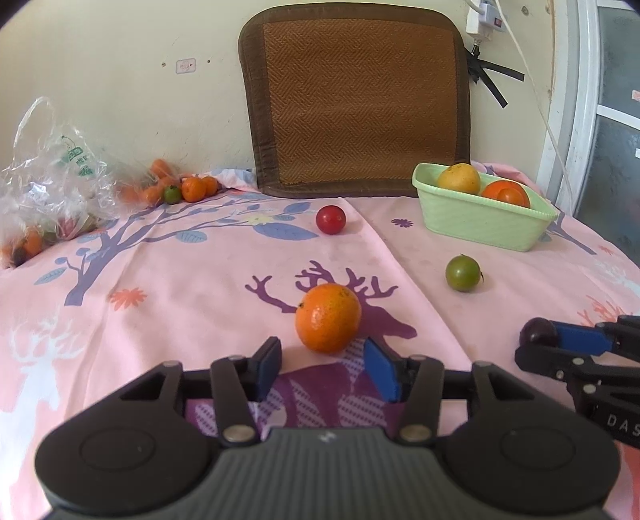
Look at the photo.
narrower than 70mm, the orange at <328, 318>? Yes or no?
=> yes
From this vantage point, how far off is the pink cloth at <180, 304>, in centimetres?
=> about 20cm
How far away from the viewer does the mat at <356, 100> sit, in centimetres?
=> about 42cm
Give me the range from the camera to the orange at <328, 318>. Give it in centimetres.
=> about 15cm
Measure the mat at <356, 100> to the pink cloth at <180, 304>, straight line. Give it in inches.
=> about 16in
